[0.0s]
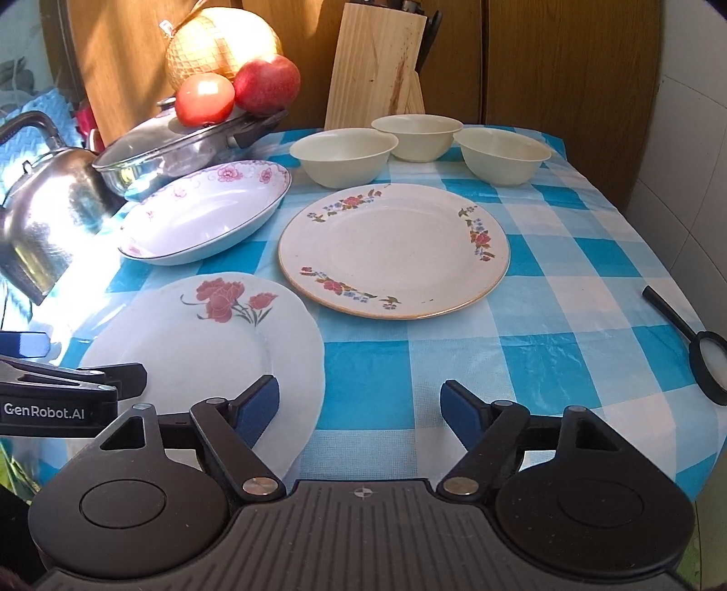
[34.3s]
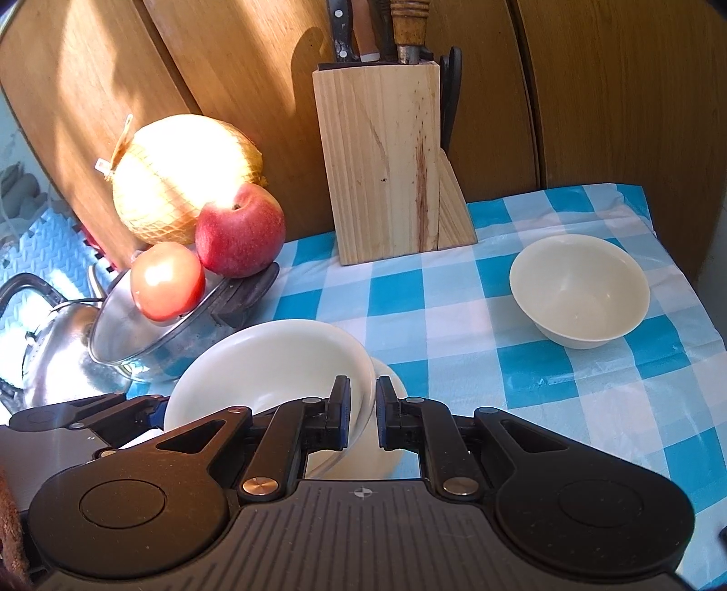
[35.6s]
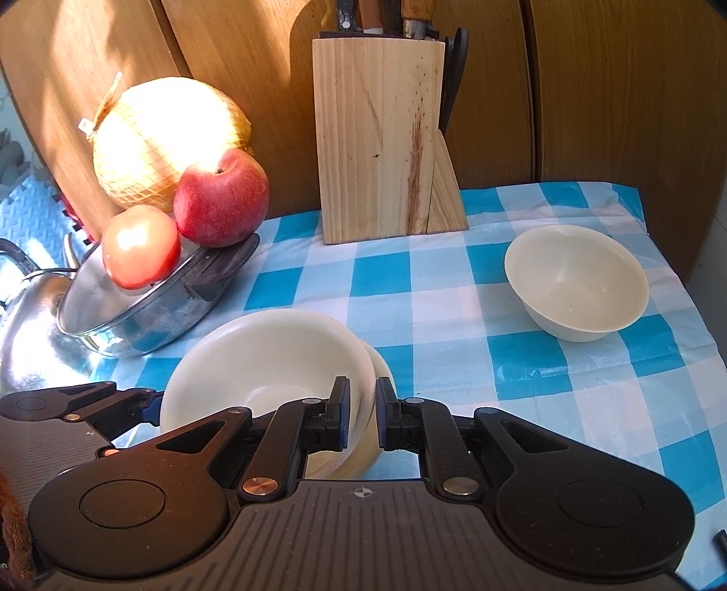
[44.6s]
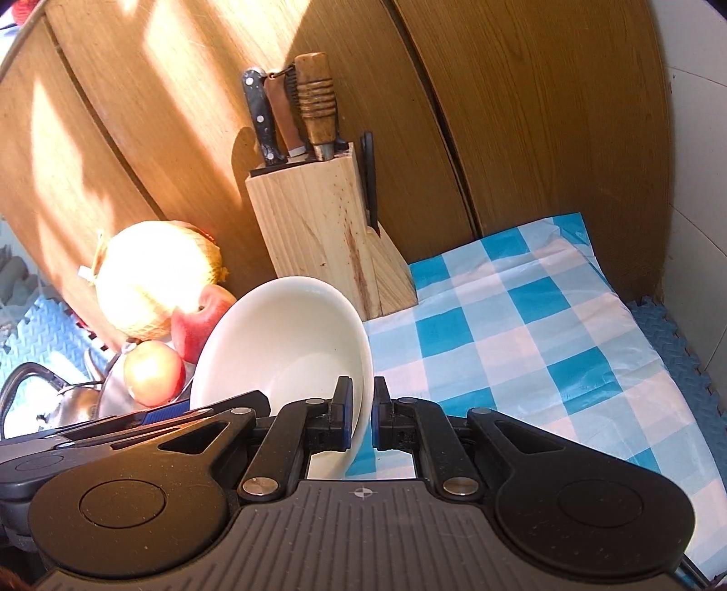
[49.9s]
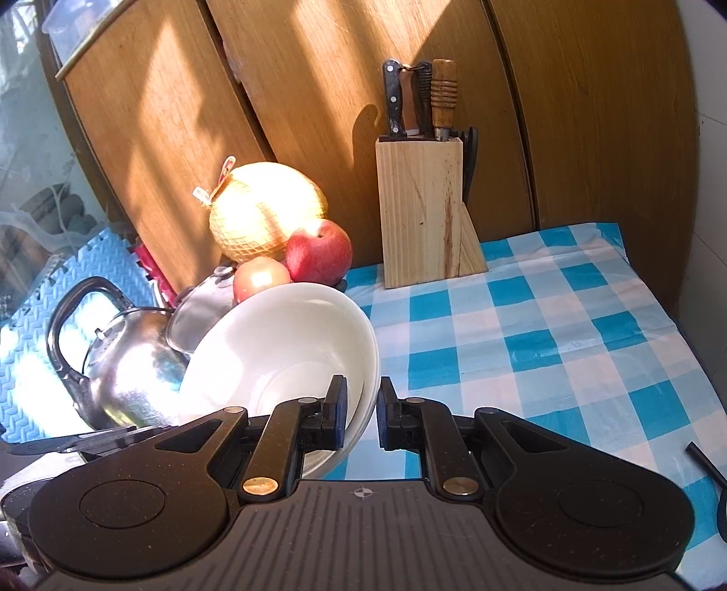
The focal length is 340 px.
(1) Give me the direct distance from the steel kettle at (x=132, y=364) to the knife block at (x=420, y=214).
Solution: Approx. 480 mm
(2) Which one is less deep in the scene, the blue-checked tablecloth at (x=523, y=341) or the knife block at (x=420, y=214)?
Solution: The blue-checked tablecloth
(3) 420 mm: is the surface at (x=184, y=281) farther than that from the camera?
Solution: Yes
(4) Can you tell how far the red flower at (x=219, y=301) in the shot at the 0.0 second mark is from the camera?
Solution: Approx. 216 mm
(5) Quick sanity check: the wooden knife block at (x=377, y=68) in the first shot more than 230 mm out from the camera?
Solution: Yes
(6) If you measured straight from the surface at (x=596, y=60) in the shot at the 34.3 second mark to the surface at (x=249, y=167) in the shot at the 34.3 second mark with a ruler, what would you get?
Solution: Approx. 409 mm
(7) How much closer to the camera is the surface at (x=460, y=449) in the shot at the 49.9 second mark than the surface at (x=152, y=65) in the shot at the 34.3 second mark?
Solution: 218 mm
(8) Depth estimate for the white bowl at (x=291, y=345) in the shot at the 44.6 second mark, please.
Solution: Approx. 179 mm
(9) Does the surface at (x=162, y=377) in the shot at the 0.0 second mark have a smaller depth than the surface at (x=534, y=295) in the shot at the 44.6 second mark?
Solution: Yes
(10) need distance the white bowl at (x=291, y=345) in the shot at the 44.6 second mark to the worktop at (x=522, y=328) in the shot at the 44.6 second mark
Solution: Approx. 242 mm
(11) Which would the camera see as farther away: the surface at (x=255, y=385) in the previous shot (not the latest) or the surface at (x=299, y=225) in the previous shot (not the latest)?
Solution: The surface at (x=299, y=225) in the previous shot (not the latest)
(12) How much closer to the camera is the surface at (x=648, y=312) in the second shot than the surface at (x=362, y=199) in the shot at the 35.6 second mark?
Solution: 110 mm
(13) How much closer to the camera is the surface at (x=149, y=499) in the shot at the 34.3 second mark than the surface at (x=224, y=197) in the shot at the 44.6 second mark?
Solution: 347 mm
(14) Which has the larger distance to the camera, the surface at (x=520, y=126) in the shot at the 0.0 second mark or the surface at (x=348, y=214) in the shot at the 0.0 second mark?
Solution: The surface at (x=520, y=126) in the shot at the 0.0 second mark
